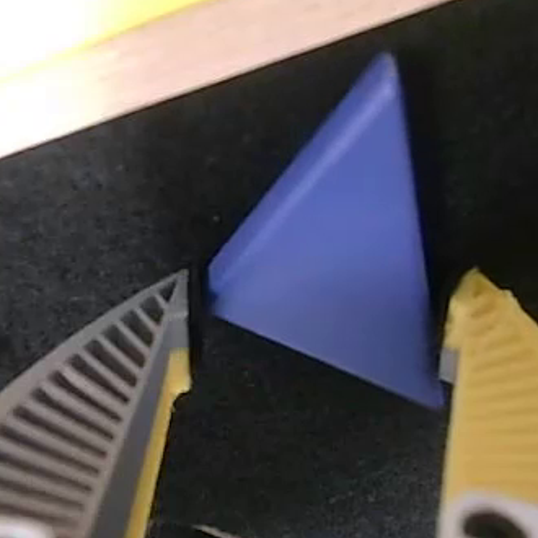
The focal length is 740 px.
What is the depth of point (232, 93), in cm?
9.8
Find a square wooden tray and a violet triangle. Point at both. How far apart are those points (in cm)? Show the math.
Square wooden tray: pixel (271, 20), depth ≈ 8.6 cm
Violet triangle: pixel (338, 240), depth ≈ 10.5 cm
Difference across the image ≈ 2.9 cm
Depth difference = 10.5 − 8.6 = 1.9 cm
Total distance = √(difference across the image² + depth difference²) = √(2.9² + 1.9²) = 3.5 cm
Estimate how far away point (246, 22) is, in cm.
8.6
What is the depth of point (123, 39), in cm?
8.9
